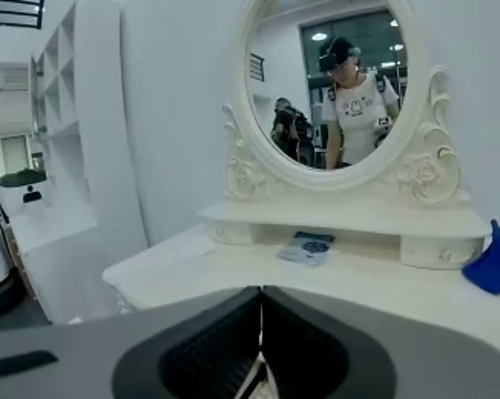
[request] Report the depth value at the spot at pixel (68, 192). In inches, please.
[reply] 56.2 inches
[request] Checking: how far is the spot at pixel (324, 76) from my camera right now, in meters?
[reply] 0.548 meters
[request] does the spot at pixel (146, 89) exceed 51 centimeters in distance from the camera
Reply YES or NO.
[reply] YES
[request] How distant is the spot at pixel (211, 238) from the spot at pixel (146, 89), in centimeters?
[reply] 75.7 centimeters
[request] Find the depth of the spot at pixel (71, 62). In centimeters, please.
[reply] 88.3 centimeters
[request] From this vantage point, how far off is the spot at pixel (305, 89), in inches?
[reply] 23.1 inches
